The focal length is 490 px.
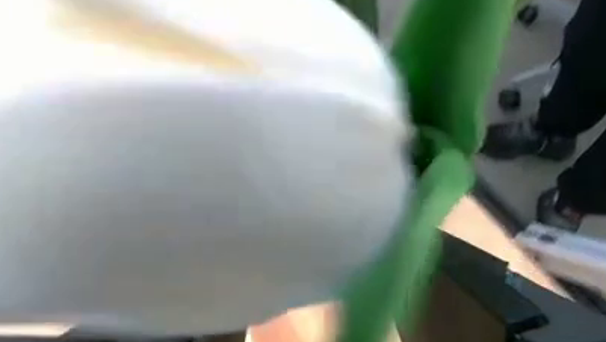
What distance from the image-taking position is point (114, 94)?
1.93 inches

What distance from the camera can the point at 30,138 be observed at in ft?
0.156

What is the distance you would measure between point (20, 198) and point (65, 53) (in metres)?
0.016

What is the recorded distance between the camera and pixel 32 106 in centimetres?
4.7

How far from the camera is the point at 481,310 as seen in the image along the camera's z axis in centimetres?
6.7

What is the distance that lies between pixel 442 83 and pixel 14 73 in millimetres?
57

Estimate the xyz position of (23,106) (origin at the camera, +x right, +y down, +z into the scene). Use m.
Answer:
(-0.028, -0.006, 0.047)

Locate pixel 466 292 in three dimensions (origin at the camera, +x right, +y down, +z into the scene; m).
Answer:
(0.023, 0.017, 0.070)

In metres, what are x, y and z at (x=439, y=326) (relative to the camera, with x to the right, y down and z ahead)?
(0.021, 0.024, 0.080)

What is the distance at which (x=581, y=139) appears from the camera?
1392mm

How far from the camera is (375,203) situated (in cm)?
6.4

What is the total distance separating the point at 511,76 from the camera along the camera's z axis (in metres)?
1.545

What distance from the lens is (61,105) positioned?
0.048 meters

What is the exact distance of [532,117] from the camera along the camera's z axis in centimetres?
141.1

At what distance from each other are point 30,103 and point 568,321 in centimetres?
6.7
